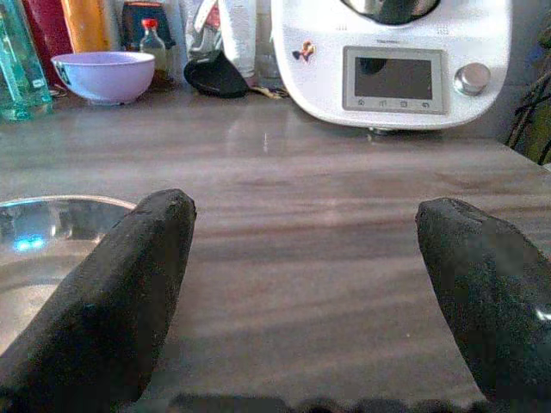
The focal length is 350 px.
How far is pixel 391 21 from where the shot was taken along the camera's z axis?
1.356ft

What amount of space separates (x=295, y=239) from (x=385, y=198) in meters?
0.097

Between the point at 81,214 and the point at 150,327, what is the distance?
155 mm

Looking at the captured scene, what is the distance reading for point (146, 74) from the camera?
50.4 cm

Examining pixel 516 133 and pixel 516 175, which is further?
pixel 516 133

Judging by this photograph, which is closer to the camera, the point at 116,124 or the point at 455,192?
the point at 455,192

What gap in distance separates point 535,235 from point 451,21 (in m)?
0.298

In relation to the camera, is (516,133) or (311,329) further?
(516,133)

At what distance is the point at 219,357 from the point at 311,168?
213 mm

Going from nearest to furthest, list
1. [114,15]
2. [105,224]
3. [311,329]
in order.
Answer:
1. [311,329]
2. [105,224]
3. [114,15]

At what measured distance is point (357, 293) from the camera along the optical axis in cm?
18.3

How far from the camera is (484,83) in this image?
15.23 inches

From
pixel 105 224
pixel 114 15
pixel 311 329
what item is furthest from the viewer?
pixel 114 15

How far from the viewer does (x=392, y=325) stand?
16.5 centimetres

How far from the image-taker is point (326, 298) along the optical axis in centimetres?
17.9

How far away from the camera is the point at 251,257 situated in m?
0.207

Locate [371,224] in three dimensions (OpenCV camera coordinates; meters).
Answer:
(0.067, 0.015, 0.244)

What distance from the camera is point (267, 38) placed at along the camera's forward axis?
1.955ft

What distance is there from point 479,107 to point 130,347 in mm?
435

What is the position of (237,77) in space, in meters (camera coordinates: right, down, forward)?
(-0.061, -0.202, 0.565)

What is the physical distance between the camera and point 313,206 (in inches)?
10.37

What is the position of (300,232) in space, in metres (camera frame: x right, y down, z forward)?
(0.017, 0.020, 0.232)

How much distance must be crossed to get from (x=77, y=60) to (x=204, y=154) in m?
0.328
